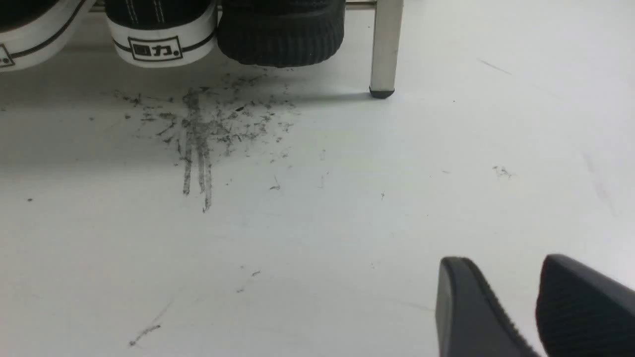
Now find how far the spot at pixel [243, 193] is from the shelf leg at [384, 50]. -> 161 mm
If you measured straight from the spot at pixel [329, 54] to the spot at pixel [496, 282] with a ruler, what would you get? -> 181 mm
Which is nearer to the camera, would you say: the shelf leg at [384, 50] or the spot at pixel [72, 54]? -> the shelf leg at [384, 50]
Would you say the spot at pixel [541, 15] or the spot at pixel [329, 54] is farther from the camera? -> the spot at pixel [541, 15]
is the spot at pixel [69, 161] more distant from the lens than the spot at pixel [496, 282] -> yes
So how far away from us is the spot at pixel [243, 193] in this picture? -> 301 mm
